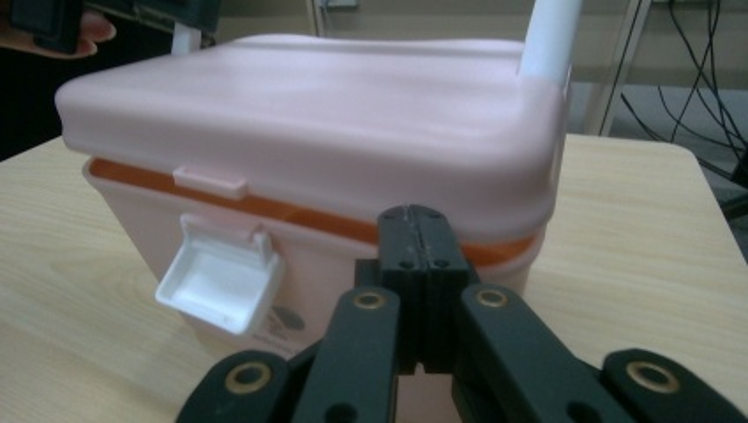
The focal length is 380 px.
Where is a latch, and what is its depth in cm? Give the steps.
Pixel: (221, 282)
Edges: (206, 321), (239, 224)
Span in pixels = √((239 − 206)² + (321 − 224)²) = 102 px
Physical span ≈ 3.7 cm
Distance = focal length × physical span ÷ span in pixels = 380 × 3.7 ÷ 102 = 13.8 cm
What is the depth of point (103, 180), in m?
0.171
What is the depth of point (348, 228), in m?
0.118
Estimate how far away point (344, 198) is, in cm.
10.2
